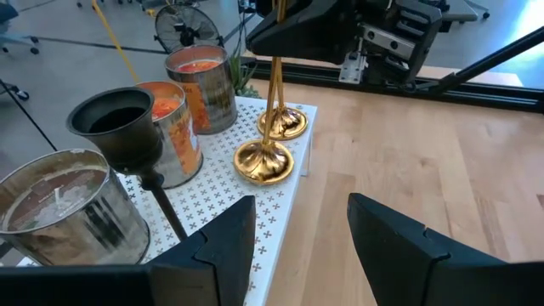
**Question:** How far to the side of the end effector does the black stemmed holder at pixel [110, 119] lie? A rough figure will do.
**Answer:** 8 centimeters to the left

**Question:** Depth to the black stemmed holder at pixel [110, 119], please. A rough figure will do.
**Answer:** 11 centimeters

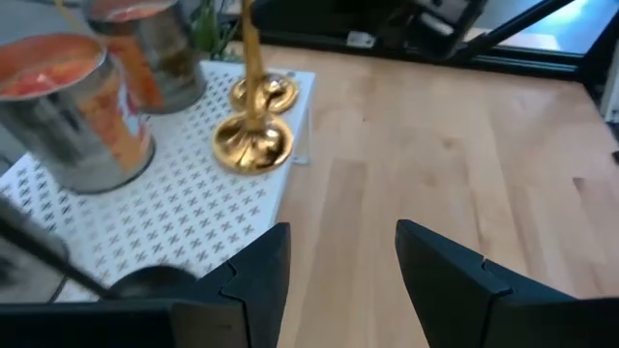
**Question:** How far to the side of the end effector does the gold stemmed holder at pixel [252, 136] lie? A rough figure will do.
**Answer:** 6 centimeters to the left

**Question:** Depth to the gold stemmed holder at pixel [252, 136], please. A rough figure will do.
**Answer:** 25 centimeters

